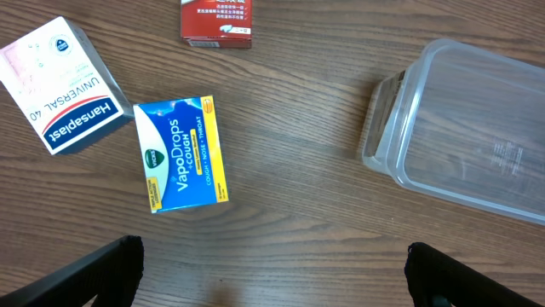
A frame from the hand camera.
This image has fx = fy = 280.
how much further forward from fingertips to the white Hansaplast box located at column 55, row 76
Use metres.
0.194 m

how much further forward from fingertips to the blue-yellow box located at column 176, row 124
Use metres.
0.194 m

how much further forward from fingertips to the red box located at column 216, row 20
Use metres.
0.236 m

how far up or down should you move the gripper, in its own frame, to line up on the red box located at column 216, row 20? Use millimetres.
up: 72 mm

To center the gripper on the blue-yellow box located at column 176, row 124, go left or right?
left

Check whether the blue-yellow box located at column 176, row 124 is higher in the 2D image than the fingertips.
yes

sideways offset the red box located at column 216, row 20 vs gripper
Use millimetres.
left: 57 mm

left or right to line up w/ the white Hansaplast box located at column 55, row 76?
left

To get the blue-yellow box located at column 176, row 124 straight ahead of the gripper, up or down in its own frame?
down

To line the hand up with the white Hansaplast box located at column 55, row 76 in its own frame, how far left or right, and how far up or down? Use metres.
left: 0.206 m, up: 0.025 m

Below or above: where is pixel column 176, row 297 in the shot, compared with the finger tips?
below

